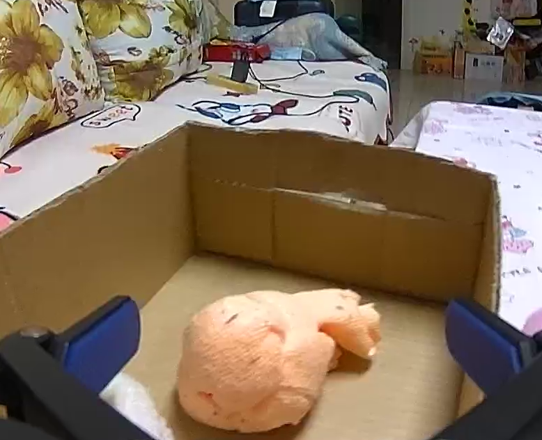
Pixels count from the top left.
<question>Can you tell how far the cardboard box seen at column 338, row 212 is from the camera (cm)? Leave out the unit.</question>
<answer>31.4</answer>
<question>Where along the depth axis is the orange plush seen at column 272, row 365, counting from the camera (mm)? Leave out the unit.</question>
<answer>203</answer>
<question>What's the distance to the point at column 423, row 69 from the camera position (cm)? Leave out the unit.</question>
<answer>379.2</answer>
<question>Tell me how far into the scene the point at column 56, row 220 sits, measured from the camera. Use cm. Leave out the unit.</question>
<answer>23.9</answer>
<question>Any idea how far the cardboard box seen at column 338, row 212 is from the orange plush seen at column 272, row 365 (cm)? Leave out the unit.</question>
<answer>13.4</answer>
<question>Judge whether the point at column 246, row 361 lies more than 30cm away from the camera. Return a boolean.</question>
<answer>False</answer>
